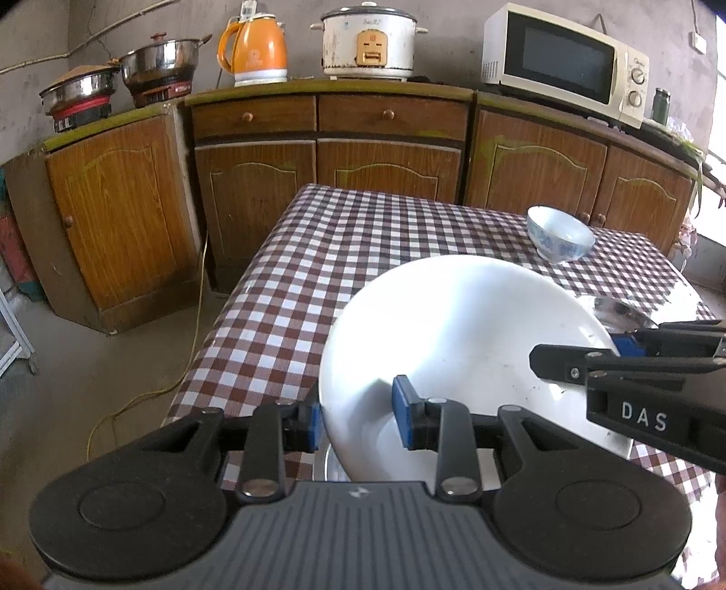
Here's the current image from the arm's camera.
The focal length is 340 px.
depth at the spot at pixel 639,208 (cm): 70.1
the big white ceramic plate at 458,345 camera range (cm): 18.0
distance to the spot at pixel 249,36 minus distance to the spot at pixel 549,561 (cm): 65.5
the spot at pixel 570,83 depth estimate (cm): 61.4
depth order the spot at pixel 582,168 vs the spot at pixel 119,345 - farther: spot at pixel 119,345
